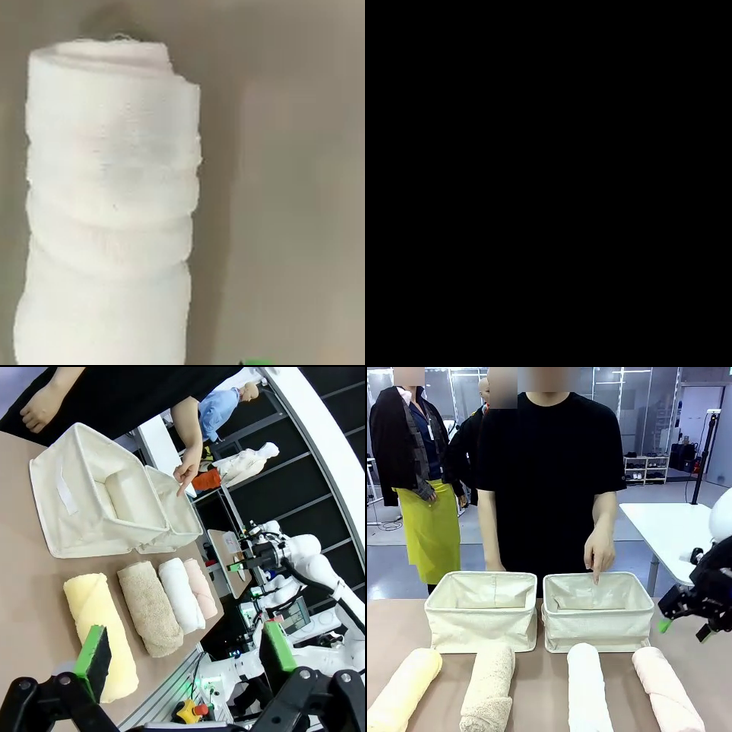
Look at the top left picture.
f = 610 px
Prompt: distance camera pixel (32, 107)
Give it in millimeters. Just the number.
Response: 235

Prompt: Determine whether the pink towel at (107, 261) or pixel (68, 0) is closer to the camera.
Response: pink towel at (107, 261)

Prompt: Tell me the distance between the camera and pixel (85, 21). Give it in millimeters. Just the number.
Response: 285

Prompt: Is pixel (63, 144) in excess of 130 mm from the lens? Answer yes or no.
Response: Yes.

Prompt: In this picture, how far from the camera is pixel (323, 251)? Give it in millimeters. Just the number.
Response: 288

